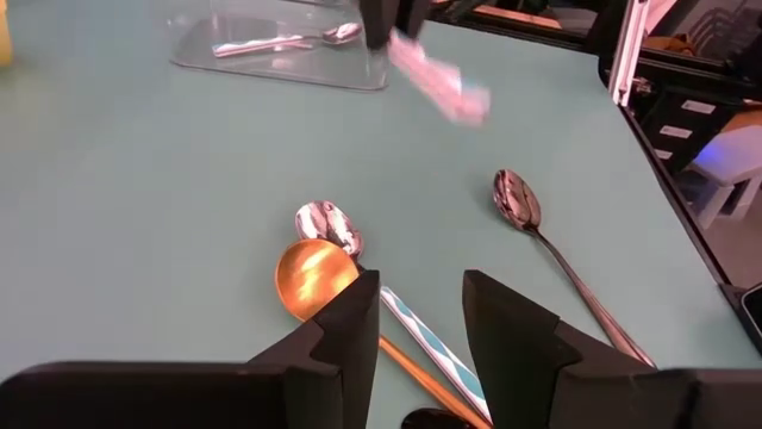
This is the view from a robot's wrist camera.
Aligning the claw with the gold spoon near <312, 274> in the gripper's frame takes 50 mm to the left and 46 mm down.
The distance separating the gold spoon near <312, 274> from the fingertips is 114 mm.
